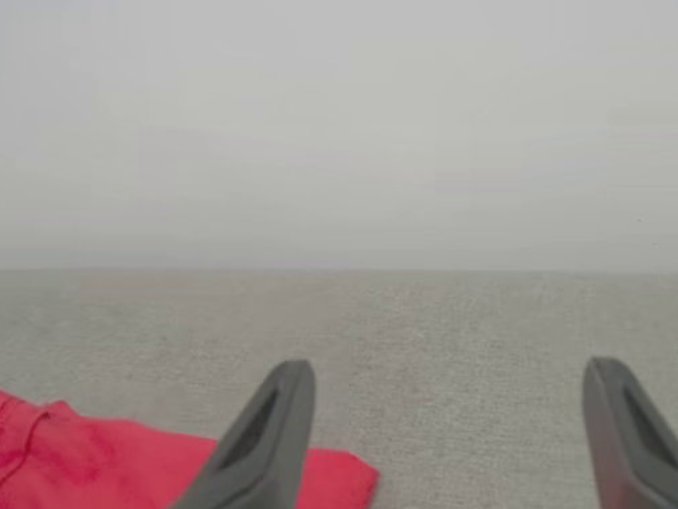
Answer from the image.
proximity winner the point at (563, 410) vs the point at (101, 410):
the point at (563, 410)
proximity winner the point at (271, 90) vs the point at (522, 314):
the point at (522, 314)
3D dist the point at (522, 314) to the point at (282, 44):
32.8 centimeters
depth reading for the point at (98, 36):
63.5 centimeters
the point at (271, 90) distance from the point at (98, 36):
16.6 centimeters
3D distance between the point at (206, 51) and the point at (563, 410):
44.8 centimeters
